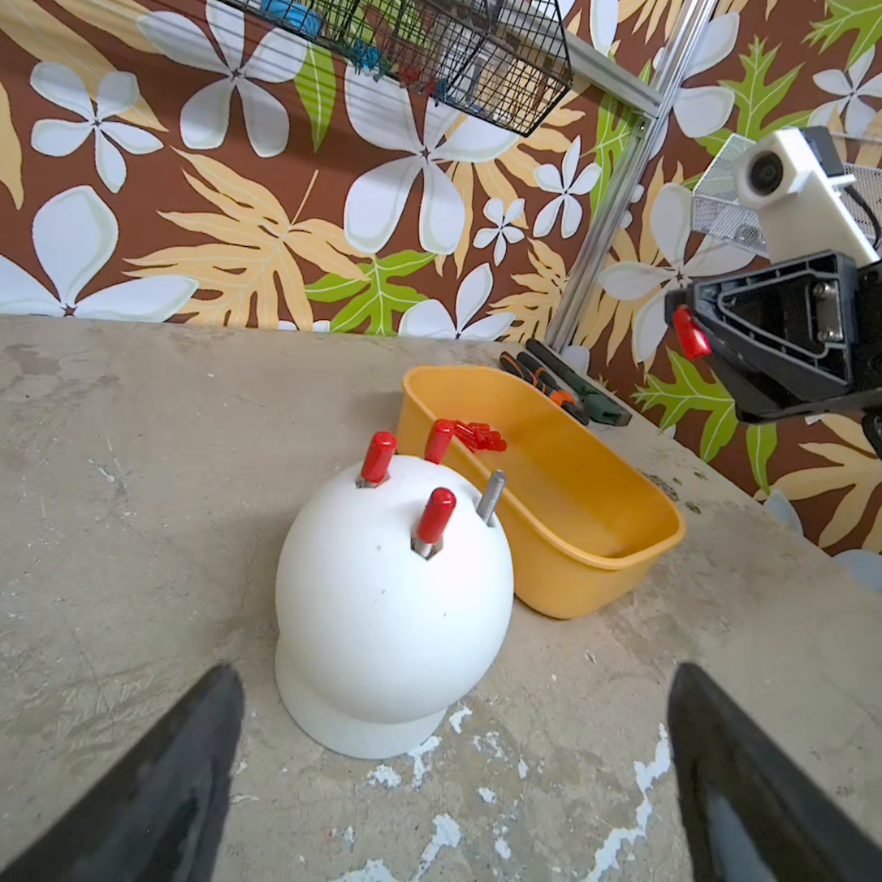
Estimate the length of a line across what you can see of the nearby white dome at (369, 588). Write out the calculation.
True size: about 10.8 cm
Opposite edges: (275, 588), (514, 590)
Size in the image = sqrt((514 - 275)^2 + (590 - 588)^2) = 239 px
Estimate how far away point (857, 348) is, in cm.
24.7
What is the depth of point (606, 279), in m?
0.95
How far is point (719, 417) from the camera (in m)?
0.80
